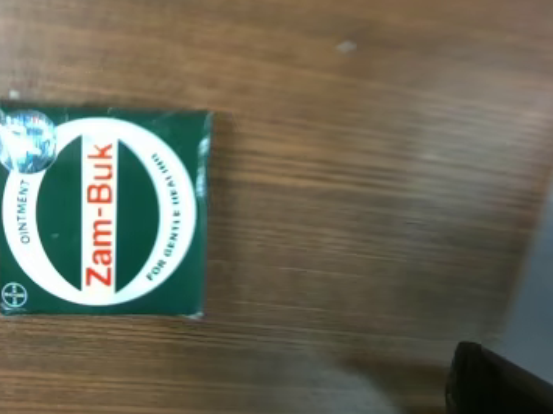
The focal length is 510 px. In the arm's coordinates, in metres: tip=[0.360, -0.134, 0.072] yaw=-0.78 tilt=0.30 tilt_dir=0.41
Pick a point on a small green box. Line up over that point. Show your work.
Small green box: at (102, 214)
Going straight down, the gripper lands at: (183, 265)
Error right in the image ≈ -0.024 m
Error up in the image ≈ 0.016 m
Image right, in the arm's axes = (cos(yaw), sin(yaw)) = (cos(-0.78), sin(-0.78)) = (0.711, -0.703)
Image up, in the arm's axes = (-sin(yaw), cos(yaw)) = (0.703, 0.711)
Move = error right · image right + error up · image up = -0.024 · (0.711, -0.703) + 0.016 · (0.703, 0.711) = (-0.006, 0.028) m
New position = tip + move = (0.360, -0.134) + (-0.006, 0.028) = (0.354, -0.106) m
Length of the move = √((-0.006)² + 0.028²) = 0.029 m
Lined up already (within 0.02 m)? 0.029 ≥ 0.02, so no
